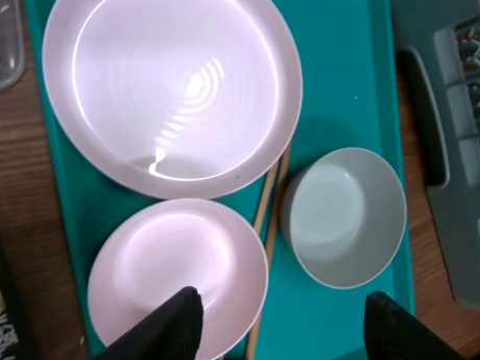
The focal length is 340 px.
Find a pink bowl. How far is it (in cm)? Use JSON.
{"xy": [176, 273], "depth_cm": 26.6}
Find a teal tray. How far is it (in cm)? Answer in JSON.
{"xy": [346, 91], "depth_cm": 33.2}
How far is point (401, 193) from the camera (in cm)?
30.5
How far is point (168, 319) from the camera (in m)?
0.071
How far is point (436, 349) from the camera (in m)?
0.062
